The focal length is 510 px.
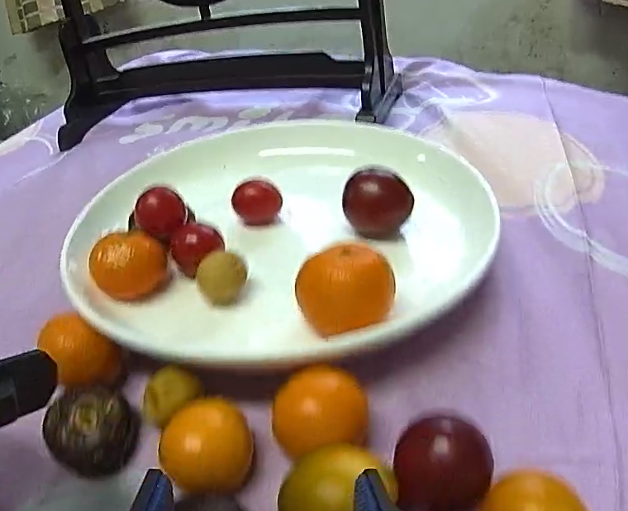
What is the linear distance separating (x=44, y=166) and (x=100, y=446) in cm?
39.6

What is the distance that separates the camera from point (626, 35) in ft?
2.716

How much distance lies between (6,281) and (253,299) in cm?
19.5

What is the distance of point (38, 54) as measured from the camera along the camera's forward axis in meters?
1.281

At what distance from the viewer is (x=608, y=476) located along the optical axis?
16.9 cm

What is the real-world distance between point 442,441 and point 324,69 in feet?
1.310

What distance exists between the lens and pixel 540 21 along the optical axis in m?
0.895

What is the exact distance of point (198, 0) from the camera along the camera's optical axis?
0.465 meters

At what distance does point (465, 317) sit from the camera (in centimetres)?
25.1

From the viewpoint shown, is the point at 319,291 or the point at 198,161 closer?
the point at 319,291

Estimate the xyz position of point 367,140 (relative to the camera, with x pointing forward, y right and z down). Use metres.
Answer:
(0.375, 0.040, -0.086)

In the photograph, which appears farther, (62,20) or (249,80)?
(62,20)

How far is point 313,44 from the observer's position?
1080mm

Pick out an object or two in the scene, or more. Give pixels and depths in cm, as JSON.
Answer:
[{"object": "round picture stand", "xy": [209, 63], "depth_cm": 51.1}]

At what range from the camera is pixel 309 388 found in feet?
0.602

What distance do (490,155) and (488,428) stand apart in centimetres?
24.6

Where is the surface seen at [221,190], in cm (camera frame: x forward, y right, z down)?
(36.7, -6.7, -4.8)

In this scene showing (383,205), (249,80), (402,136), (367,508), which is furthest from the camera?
(249,80)
